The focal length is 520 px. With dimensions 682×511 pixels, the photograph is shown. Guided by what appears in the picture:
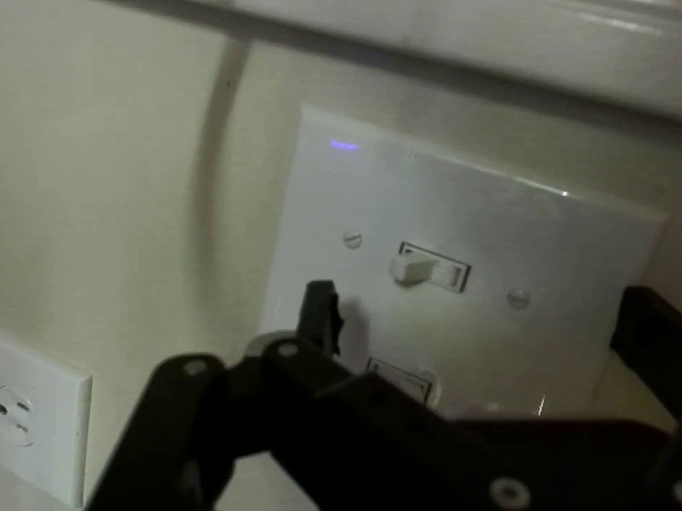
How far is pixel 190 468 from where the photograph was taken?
0.277ft

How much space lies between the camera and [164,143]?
0.702ft

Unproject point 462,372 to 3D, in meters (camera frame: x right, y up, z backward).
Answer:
(0.042, -0.041, -0.179)

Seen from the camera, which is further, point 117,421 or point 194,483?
point 117,421

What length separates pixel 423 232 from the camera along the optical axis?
0.173 m

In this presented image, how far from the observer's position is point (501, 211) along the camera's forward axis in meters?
0.162

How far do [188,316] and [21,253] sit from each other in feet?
0.323

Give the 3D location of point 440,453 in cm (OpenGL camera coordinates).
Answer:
(1.5, -2.9, -7.6)

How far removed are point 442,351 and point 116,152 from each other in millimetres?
156

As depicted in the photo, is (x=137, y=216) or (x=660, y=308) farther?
(x=137, y=216)

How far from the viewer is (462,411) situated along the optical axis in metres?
0.182

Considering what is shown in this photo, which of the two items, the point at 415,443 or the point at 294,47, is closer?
the point at 415,443

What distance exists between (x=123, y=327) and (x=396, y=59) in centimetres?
17.0

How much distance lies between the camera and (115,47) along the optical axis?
0.702 feet

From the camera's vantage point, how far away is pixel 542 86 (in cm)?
14.4

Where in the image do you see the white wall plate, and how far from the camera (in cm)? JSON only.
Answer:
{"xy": [491, 348], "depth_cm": 17.3}

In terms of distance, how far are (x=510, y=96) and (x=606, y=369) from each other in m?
0.090

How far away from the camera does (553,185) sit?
0.507ft
